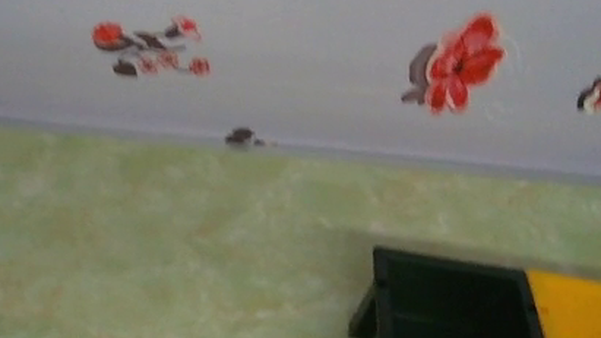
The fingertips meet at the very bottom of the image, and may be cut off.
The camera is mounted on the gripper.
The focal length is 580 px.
Query: Relative to the gripper, how far over to the left or right is the black bin at (449, 335), in millimeters? Answer in JSON. Count left as positive.
Result: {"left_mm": -175}
Query: Along the approach vector, what's the offset from the TCP to the black bin at (449, 335), in millimeters? Answer in JSON.
Result: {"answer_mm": 281}
